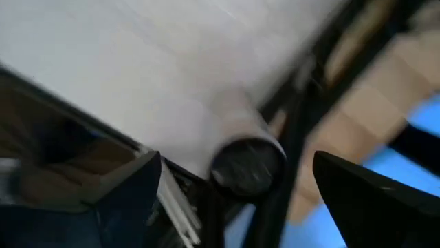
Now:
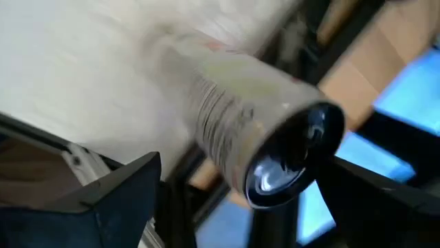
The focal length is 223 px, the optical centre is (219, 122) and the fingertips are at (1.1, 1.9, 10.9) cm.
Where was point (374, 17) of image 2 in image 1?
[382, 50]
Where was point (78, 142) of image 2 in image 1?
[150, 145]
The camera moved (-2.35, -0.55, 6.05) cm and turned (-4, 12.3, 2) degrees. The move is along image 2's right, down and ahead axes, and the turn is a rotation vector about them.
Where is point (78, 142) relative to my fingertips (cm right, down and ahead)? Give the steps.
In image 1: (150, 145)
Lens distortion: small, but there's too little parallax to triangulate reliably
Depth ≈ 22.7 cm
Right of the camera ≈ -14.5 cm
Down from the camera ≈ 2.0 cm
Offset = (right, down, depth) − fingertips = (-14.5, 2.0, 22.7) − (1.1, 1.9, 10.9) = (-15.6, 0.1, 11.8) cm
Between the fingers? no
